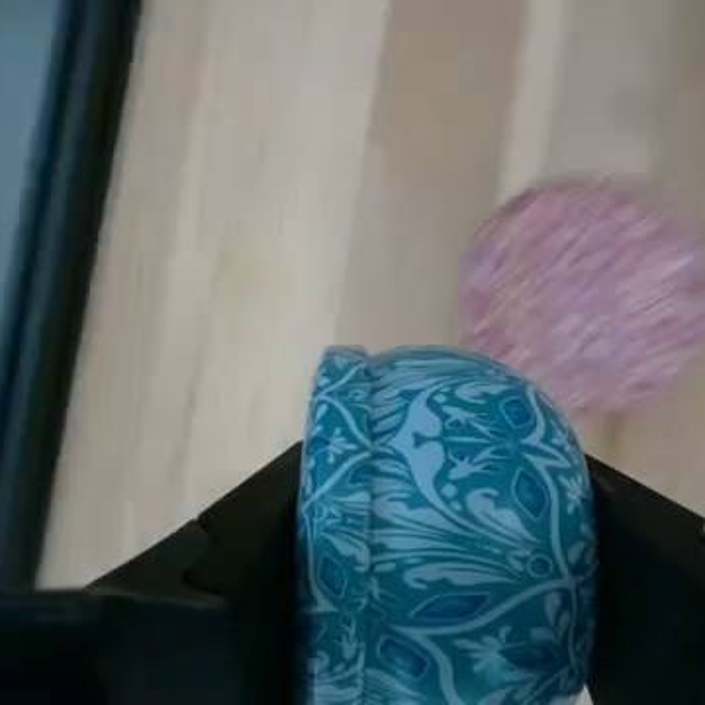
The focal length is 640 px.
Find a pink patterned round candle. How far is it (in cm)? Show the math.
Pixel: (584, 286)
Edges: (490, 221), (690, 360)
Size in the image = sqrt((690 - 490)^2 + (360 - 221)^2) = 244 px
True size ≈ 5.9 cm
Depth = focal length * true size / size in the image = 640 * 5.9 / 244 = 15.5 cm
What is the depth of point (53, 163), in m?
0.22
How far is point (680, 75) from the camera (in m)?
0.19
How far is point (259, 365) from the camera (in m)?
0.21
